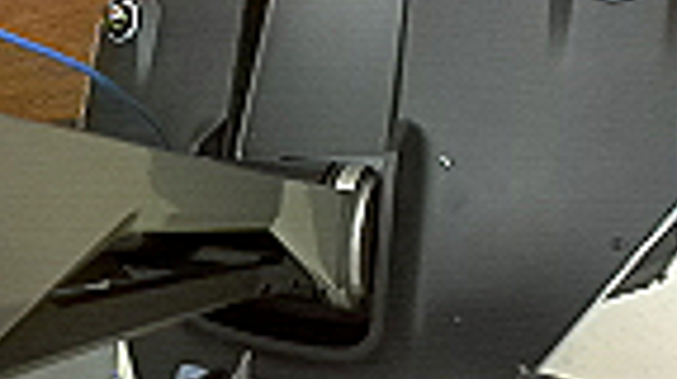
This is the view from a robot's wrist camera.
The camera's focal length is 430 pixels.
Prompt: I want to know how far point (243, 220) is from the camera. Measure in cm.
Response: Approximately 21.8 cm

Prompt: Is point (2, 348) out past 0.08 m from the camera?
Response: Yep

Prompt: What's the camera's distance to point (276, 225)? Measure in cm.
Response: Approximately 25.0 cm

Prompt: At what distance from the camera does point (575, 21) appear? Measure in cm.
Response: Approximately 37.9 cm

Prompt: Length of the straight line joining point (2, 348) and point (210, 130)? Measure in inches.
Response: Approximately 14.6 in

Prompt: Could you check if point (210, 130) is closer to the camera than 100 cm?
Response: Yep

